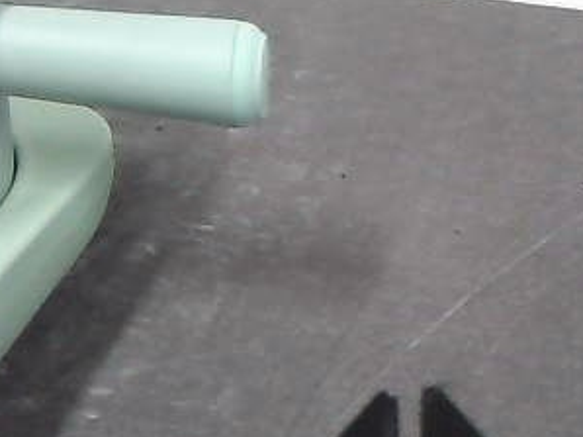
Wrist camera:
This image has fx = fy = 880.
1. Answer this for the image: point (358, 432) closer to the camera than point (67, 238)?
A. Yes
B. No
A
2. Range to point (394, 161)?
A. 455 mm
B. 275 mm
A
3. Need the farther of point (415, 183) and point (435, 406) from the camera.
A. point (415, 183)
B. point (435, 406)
A
